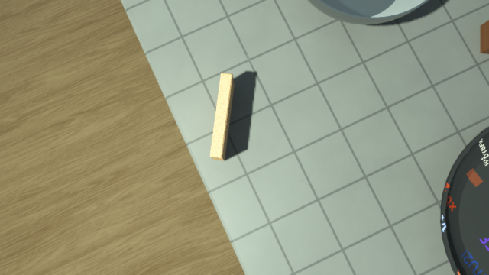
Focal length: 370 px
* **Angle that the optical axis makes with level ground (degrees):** 82°
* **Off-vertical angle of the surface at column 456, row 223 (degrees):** 68°
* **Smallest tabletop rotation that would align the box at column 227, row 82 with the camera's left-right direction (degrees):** 83°
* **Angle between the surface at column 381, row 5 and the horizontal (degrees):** 1°
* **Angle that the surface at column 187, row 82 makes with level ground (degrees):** 0°
